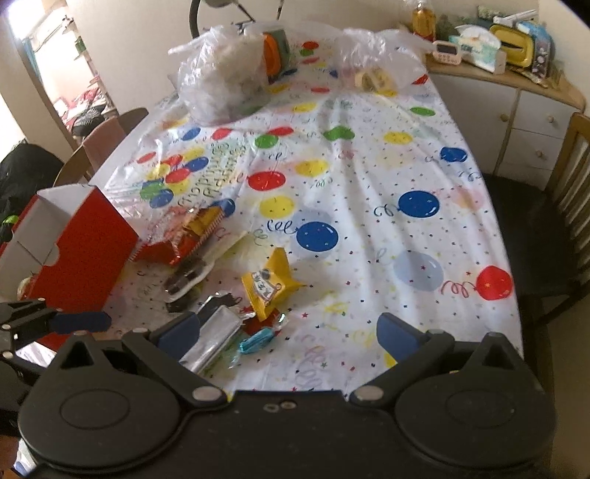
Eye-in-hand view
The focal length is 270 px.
| the surface at [199, 212] camera distance | 31.0 cm |
| the surface at [131, 63] camera depth | 82.5 cm |
| the surface at [149, 66] or the surface at [457, 313] in front | the surface at [457, 313] |
| the surface at [483, 84] to the surface at [131, 63] dist | 128.5 cm |
| distance the surface at [472, 336] to the surface at [199, 212] | 31.7 cm |
| the surface at [483, 84] depth | 47.9 cm |
| the surface at [472, 336] range from camera | 19.8 cm |
